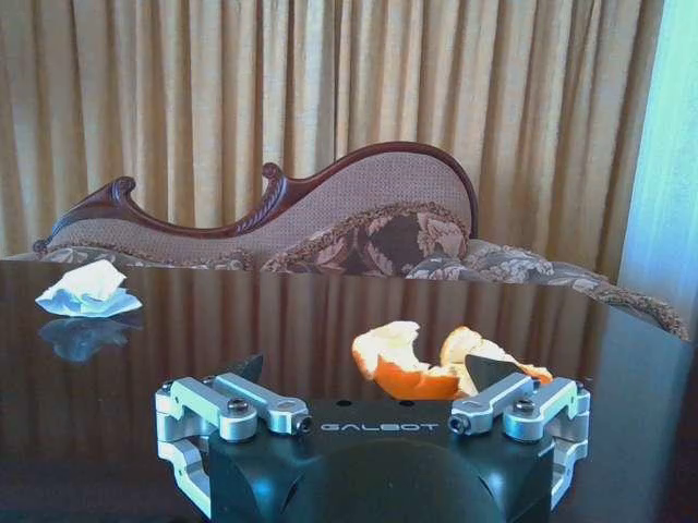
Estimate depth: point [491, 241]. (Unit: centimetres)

approximately 222.7 cm

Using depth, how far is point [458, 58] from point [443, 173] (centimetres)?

approximately 84.4 cm

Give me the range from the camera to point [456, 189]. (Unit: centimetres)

approximately 161.4 cm

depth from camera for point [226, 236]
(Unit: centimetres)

approximately 164.1 cm

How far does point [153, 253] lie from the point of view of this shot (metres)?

approximately 1.533 m

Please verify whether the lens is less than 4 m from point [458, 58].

yep

